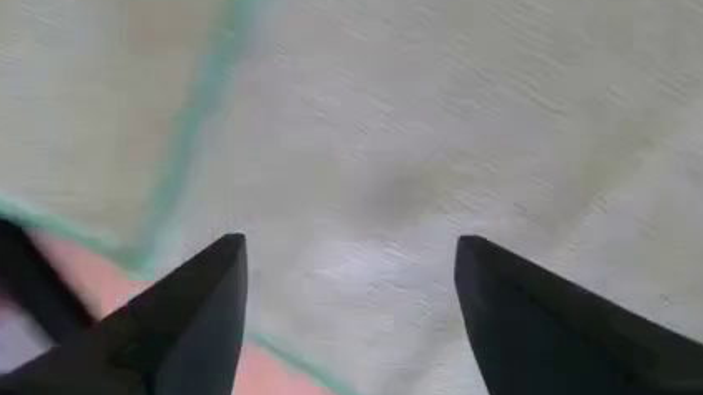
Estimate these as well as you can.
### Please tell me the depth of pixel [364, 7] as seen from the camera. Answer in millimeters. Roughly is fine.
141 mm

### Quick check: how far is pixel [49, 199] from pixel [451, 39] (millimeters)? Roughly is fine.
150 mm

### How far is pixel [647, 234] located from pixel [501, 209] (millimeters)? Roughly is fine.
39 mm

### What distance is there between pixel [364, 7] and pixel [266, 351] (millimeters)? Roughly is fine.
126 mm

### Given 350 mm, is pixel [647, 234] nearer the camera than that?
yes

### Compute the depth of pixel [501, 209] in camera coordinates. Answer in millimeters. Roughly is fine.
159 mm

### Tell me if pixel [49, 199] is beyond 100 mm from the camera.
yes

